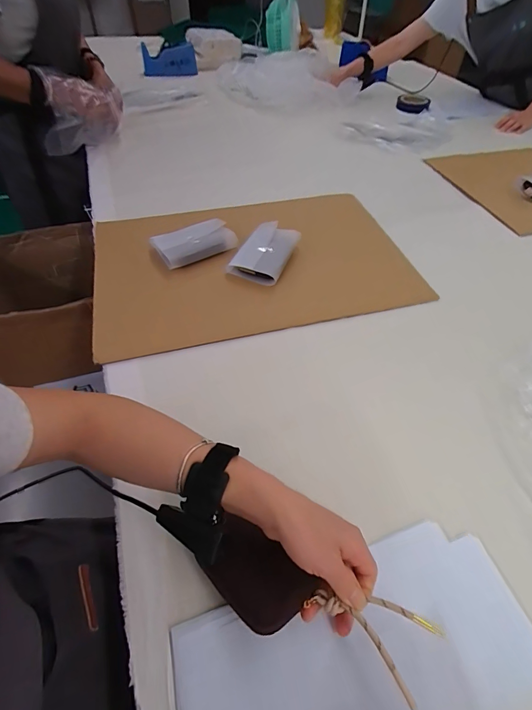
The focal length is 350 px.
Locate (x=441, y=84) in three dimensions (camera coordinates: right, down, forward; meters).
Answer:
(0.651, -1.002, 1.297)

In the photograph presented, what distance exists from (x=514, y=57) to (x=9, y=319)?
1566 millimetres

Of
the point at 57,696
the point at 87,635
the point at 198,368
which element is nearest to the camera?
the point at 57,696

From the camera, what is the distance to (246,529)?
32.5 cm

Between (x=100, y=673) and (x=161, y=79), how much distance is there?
161.9cm

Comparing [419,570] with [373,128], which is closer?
[419,570]

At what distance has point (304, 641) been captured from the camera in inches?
12.65

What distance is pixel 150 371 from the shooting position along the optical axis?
0.501m

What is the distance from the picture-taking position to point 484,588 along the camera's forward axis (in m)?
0.342

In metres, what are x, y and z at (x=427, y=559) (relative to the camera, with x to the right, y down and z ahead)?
(0.168, 0.213, 0.360)

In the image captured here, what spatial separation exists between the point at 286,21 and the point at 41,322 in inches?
64.22

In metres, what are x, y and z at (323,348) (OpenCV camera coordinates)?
(0.091, -0.011, 0.552)

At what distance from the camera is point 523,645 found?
311mm

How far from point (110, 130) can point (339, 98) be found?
26.68 inches

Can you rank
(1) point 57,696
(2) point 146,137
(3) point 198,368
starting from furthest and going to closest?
1. (2) point 146,137
2. (3) point 198,368
3. (1) point 57,696

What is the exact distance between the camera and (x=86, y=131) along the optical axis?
33.58 inches

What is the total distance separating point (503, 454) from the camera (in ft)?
1.459

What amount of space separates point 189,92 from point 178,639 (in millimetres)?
1391

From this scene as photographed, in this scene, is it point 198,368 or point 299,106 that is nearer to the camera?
point 198,368

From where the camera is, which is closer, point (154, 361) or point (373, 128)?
point (154, 361)

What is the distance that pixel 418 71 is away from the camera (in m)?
1.307

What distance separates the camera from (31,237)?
87.4 centimetres

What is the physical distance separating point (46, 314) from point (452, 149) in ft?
3.668
